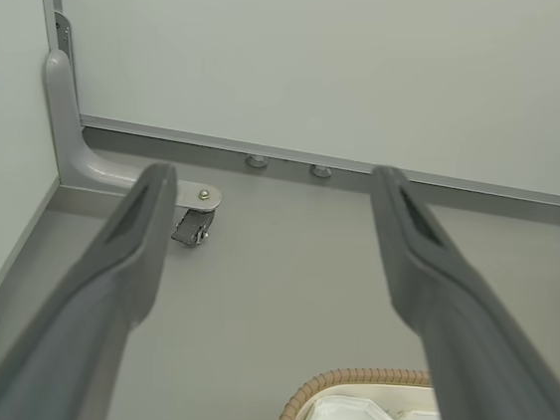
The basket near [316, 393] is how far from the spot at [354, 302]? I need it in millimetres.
266 millimetres
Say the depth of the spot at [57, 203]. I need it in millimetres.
689 millimetres
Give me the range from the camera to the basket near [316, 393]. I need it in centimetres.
41.9 centimetres
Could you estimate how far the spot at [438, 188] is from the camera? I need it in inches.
35.0 inches
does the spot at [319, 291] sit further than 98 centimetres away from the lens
no
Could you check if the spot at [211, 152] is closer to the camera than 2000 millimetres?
yes
